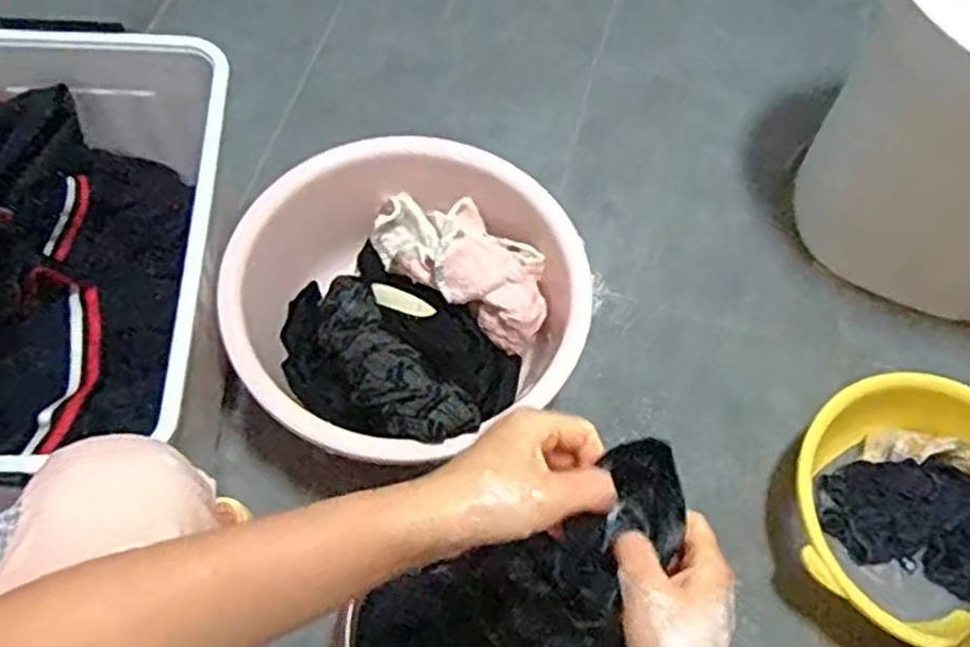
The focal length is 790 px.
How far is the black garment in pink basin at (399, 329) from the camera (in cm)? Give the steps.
Opposite edges: (295, 297), (484, 423)
Actual size ~ 25.6 cm
Apparent size = sqrt((484 - 295)**2 + (423 - 297)**2) = 227 px
Distance from the camera = focal length * actual size / apparent size = 790 * 25.6 / 227 = 89.1 cm
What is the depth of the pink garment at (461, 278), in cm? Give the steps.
Opposite edges: (380, 206), (546, 320)
Actual size ~ 23.6 cm
Apparent size = sqrt((546 - 380)**2 + (320 - 206)**2) = 201 px
Distance from the camera = focal length * actual size / apparent size = 790 * 23.6 / 201 = 92.8 cm
